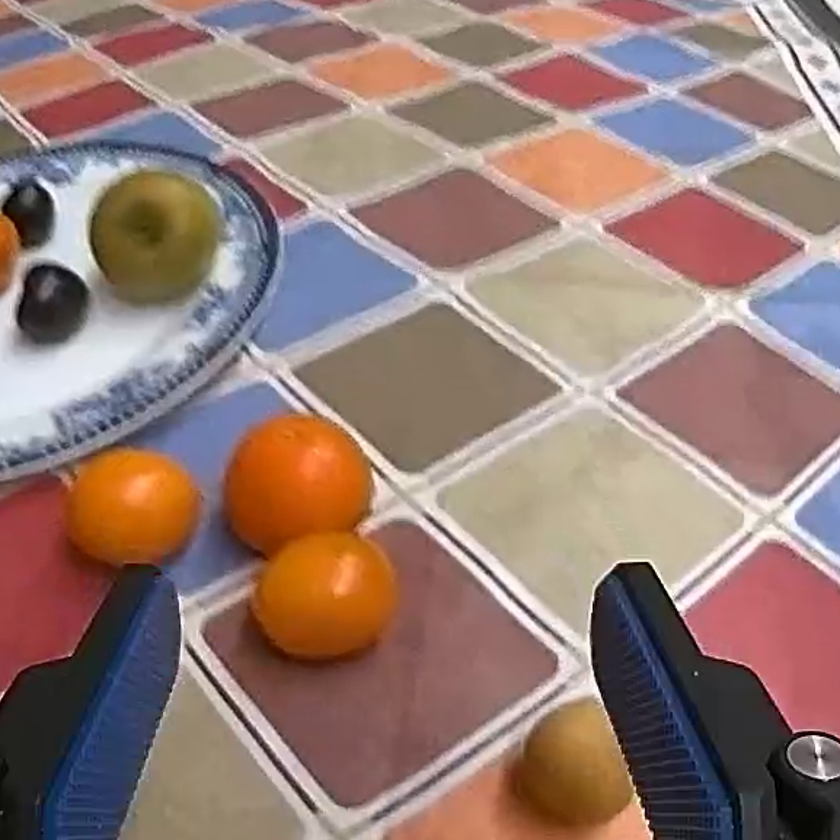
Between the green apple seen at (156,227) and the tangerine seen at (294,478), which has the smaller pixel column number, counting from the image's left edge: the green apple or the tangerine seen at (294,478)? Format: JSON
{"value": "the green apple"}
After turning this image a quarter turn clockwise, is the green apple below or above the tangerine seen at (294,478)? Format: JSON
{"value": "above"}
